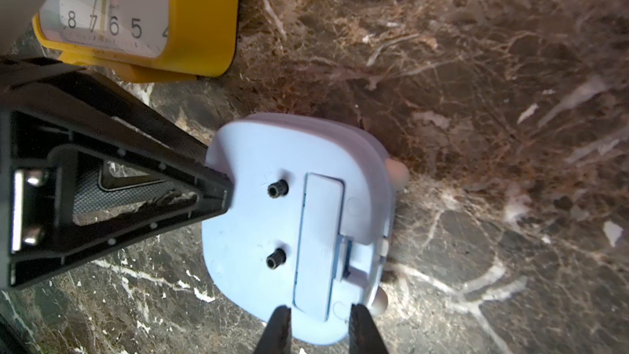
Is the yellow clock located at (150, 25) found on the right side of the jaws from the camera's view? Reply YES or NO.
NO

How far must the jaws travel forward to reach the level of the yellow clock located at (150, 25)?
116 mm

